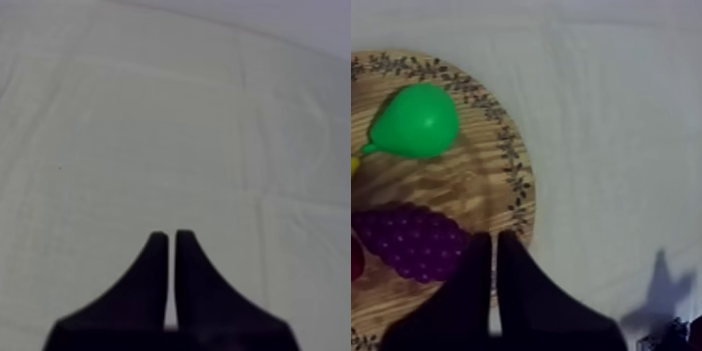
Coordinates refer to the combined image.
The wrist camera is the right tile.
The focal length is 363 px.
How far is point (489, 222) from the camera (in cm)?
41.4
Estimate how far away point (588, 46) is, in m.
0.463
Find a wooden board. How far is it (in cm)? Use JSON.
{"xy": [479, 178], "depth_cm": 40.9}
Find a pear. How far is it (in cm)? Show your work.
Position in the image: (415, 122)
Edges: (408, 156), (415, 85)
Apparent size = √((415 - 408)² + (156 - 85)²) = 71 px
Physical size ≈ 7.0 cm
Depth = focal length · physical size / apparent size = 363 · 7.0 / 71 = 35.8 cm
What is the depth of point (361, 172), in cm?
36.2
